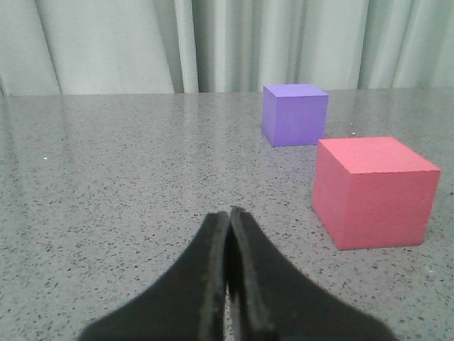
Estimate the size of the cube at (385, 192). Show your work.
Actual size ≈ 8.5 cm
Opposite edges: (313, 195), (435, 190)
Size in pixels = √((435 − 313)² + (195 − 190)²) = 122 px
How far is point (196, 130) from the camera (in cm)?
46.0
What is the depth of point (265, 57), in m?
0.643
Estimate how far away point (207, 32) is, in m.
0.635
